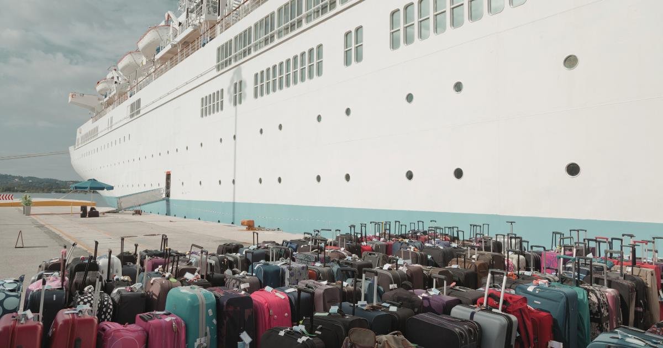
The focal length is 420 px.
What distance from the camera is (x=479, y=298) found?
4.29 metres

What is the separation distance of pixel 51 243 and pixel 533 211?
1391 centimetres

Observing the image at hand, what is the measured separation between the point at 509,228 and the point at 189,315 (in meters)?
9.14

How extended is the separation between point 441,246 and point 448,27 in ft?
23.8

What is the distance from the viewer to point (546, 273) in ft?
21.2

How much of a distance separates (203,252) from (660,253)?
8.97m

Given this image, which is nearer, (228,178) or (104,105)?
(228,178)

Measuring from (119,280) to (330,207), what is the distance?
1219 centimetres

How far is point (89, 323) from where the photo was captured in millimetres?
3281

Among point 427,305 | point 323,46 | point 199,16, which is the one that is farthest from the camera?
point 199,16

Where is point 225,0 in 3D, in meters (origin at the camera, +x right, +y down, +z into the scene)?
(-7.33, -11.98, 29.20)

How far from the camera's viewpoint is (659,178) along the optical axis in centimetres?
863

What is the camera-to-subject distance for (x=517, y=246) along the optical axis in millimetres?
9625

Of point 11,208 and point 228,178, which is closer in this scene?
point 228,178

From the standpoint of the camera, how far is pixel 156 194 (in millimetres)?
33281

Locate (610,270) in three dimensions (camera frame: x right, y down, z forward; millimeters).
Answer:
(3837, 1324, 5820)

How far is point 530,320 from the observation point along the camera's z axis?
3.96 m

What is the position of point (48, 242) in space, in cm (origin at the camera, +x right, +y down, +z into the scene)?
(-889, 215, 1333)

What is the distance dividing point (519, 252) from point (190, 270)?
5.08 m

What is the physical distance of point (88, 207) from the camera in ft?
130

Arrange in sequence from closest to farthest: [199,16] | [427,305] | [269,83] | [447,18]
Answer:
1. [427,305]
2. [447,18]
3. [269,83]
4. [199,16]

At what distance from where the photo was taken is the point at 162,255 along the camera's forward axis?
684 cm

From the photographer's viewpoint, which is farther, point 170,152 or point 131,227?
point 170,152
